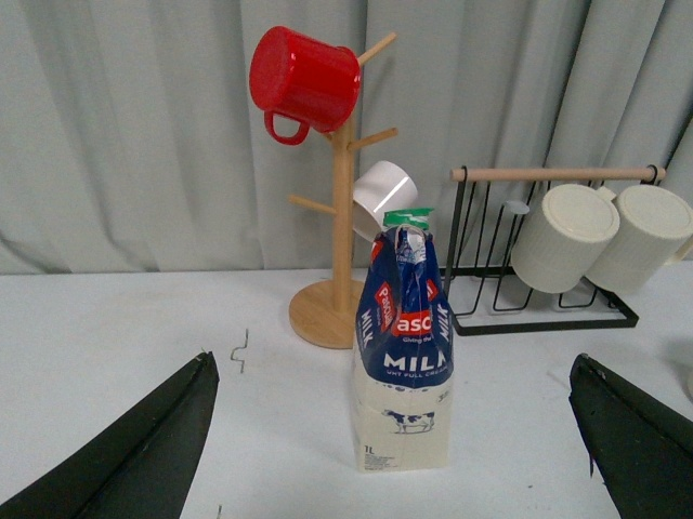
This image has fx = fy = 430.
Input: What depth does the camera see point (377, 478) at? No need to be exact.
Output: 35cm
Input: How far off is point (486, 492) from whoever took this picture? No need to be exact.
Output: 34cm
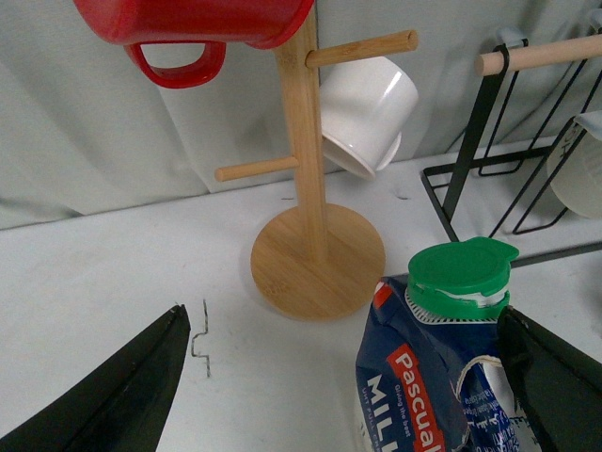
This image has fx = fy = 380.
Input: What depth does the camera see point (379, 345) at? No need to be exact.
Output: 17cm
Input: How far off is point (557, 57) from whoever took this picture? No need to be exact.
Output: 23cm
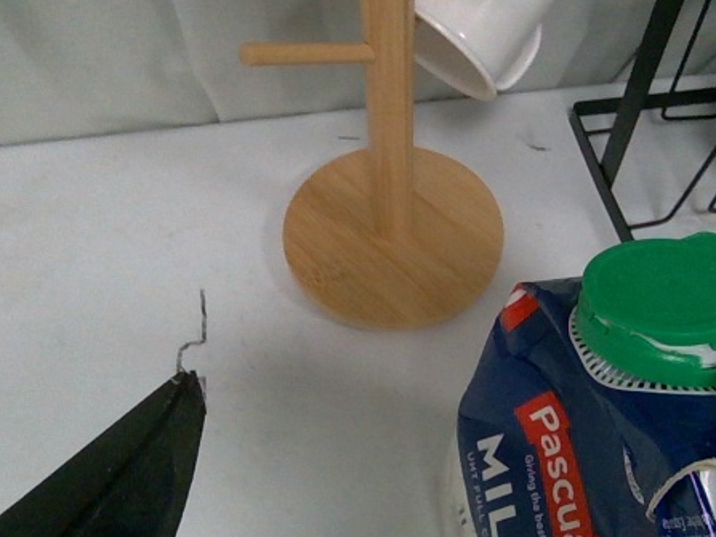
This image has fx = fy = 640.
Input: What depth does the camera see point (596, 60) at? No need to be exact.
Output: 40cm
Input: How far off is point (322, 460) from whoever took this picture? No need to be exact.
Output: 31cm
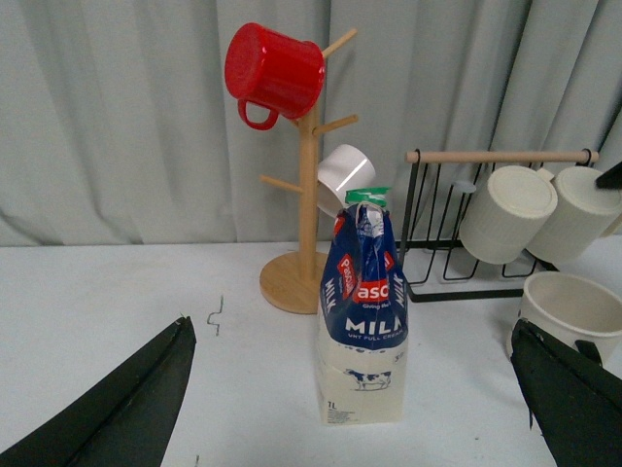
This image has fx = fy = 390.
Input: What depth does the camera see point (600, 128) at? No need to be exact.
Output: 53cm
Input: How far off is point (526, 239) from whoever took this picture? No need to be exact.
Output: 43cm
